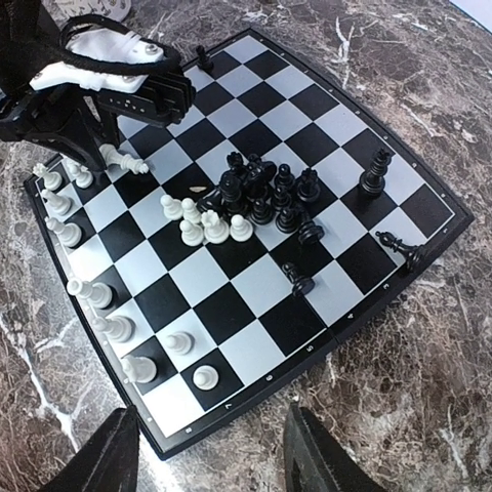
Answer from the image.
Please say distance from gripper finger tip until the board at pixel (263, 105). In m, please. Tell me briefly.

0.254 m, roughly.

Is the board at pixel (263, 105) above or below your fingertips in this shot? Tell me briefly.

The board at pixel (263, 105) appears above the fingertips in the shot.

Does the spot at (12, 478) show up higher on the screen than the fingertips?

No.

